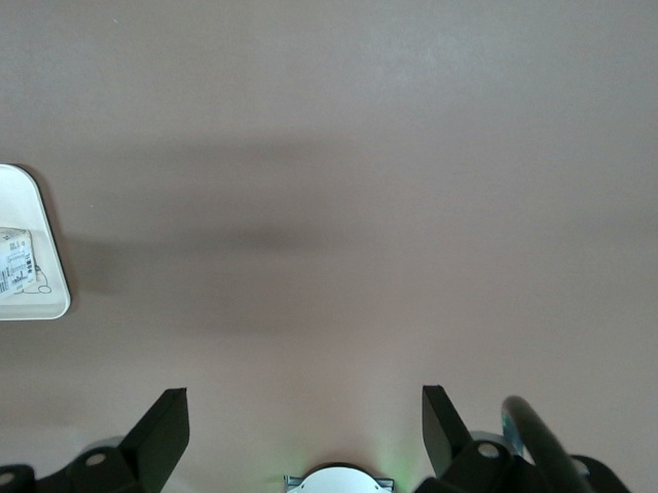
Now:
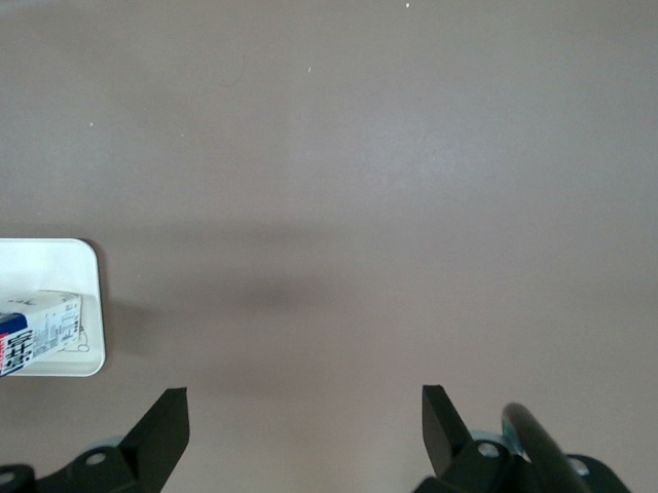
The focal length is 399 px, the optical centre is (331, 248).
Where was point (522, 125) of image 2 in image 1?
out of view
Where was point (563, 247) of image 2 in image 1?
[601, 151]
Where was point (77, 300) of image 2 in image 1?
[25, 237]
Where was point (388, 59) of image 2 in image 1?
out of view
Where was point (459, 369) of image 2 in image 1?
[467, 297]
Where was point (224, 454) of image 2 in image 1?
[214, 391]
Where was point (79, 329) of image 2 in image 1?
[35, 269]
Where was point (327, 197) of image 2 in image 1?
[307, 98]
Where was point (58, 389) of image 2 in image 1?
[26, 333]
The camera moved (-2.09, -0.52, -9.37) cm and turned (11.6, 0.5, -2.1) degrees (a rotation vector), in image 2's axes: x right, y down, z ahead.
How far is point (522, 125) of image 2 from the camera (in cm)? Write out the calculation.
Same point in image 1: out of view, so can't triangulate
Depth by eye ≈ 55.4 cm
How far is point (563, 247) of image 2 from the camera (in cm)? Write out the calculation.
Same point in image 1: (601, 151)
Lens distortion: small
Corrected for the turn = (601, 151) rotated by (-11.6, -0.5, 2.1) degrees = (591, 243)
Shift in x = 591 − 563 = 28 px
Pixels from centre = 591 − 331 = 260 px
Depth = (focal length × move right − pixels from centre × move ahead) / shift = (399 × (-2.09) − 260 × (-9.37)) / 28 = (-833.91 − (-2436.2)) / 28 = 1602.29 / 28 = 57.2 cm
